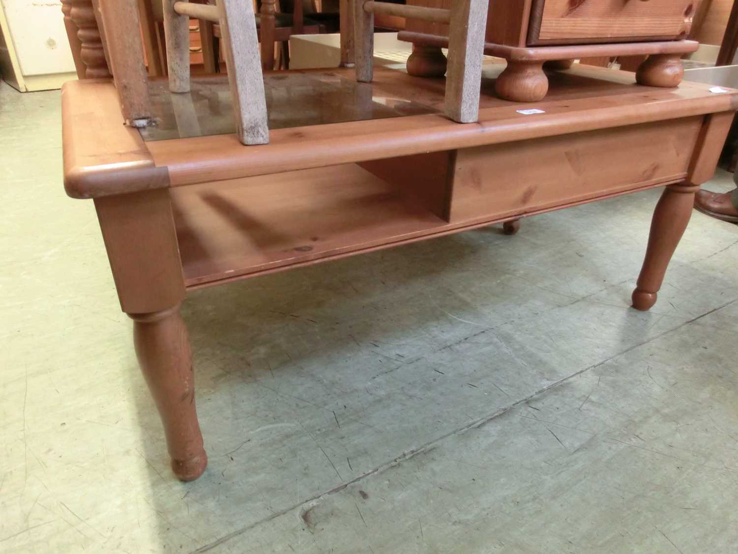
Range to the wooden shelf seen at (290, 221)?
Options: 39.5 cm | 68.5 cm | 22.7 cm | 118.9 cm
118.9 cm
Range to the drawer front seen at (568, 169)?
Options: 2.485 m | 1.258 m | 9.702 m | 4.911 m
1.258 m
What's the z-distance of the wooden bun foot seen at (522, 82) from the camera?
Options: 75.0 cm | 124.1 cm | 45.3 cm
124.1 cm
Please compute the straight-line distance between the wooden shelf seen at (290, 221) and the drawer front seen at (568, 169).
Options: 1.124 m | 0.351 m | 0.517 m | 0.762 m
0.517 m
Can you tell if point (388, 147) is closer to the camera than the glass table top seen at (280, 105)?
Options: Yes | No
Yes
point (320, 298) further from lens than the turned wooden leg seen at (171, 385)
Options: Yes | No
Yes
